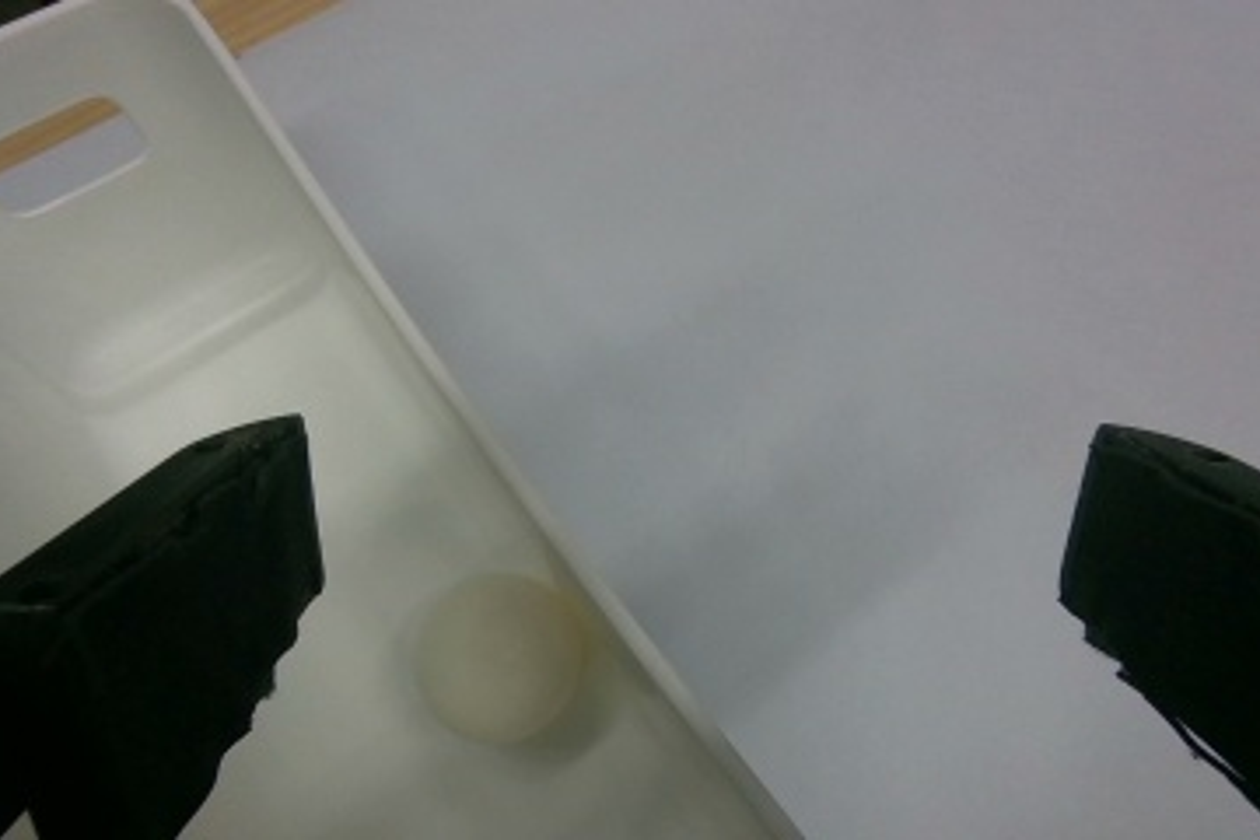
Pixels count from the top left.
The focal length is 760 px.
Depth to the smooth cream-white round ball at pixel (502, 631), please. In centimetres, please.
20.7 cm
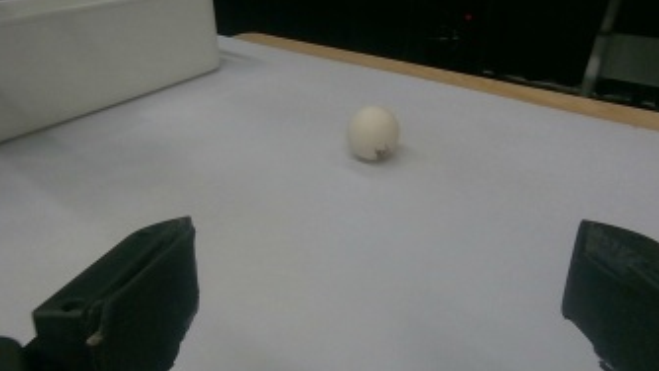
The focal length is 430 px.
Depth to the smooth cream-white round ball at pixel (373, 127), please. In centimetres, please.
30.6 cm
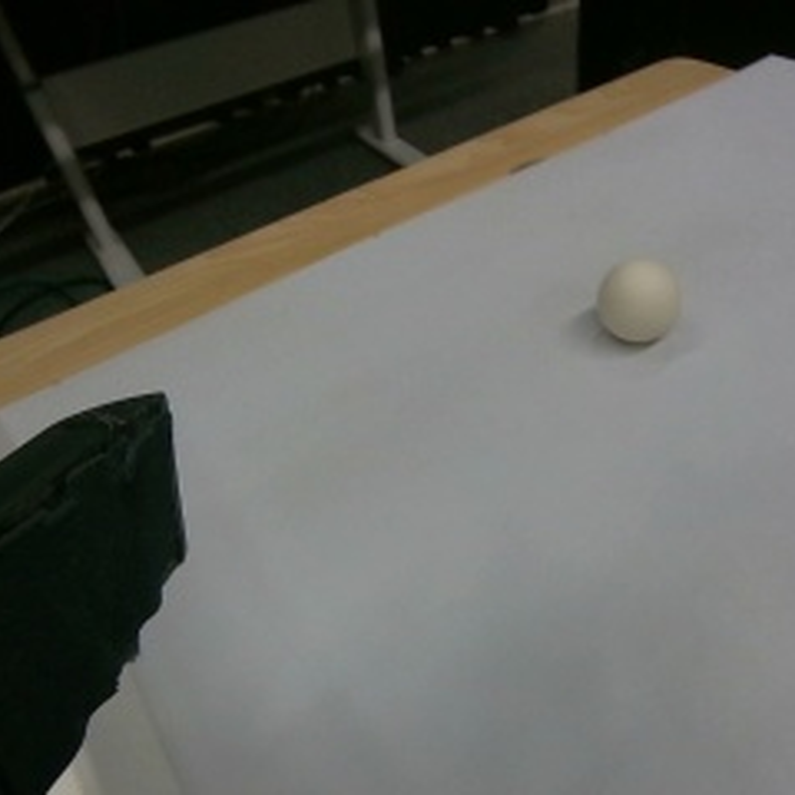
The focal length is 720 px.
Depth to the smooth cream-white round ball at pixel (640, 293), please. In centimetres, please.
33.6 cm
